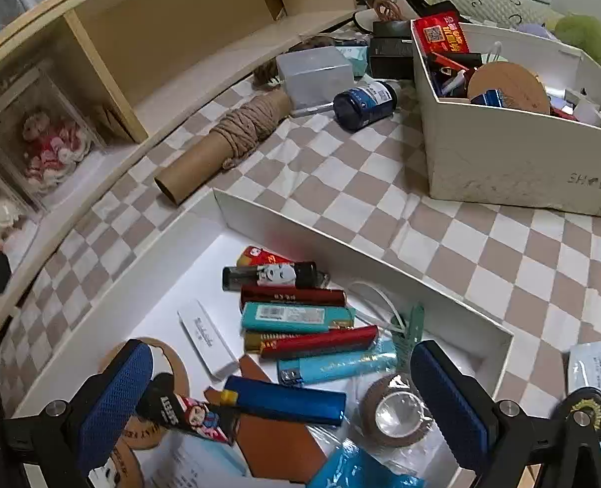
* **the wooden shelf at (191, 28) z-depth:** 59 cm
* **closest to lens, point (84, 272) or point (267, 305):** point (267, 305)
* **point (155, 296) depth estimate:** 26 cm
